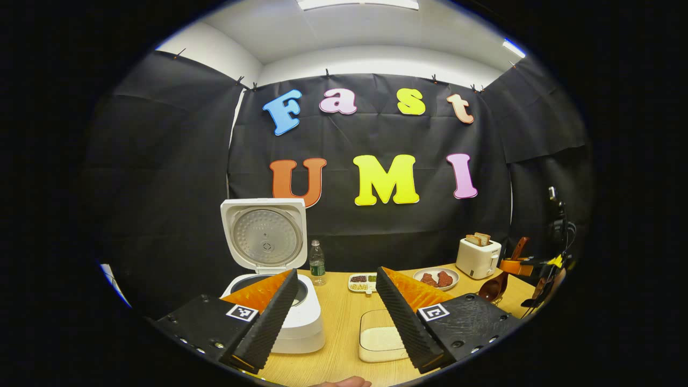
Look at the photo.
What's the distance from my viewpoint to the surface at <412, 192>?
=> About 847 mm
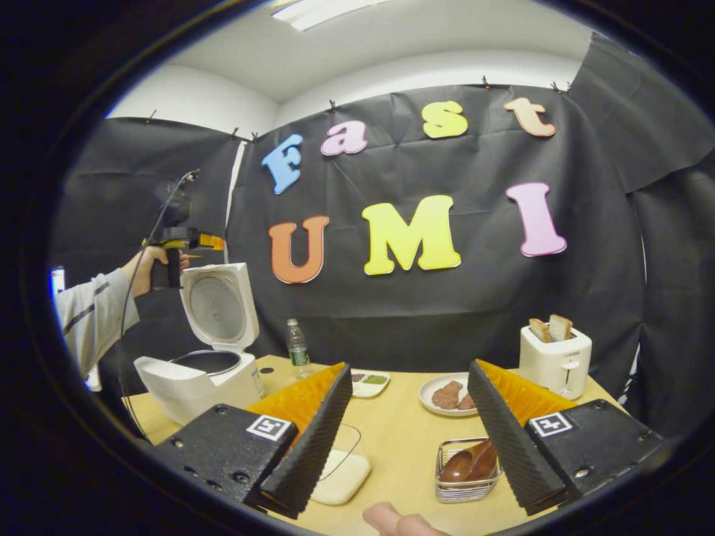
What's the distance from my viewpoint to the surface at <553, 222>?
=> About 592 mm
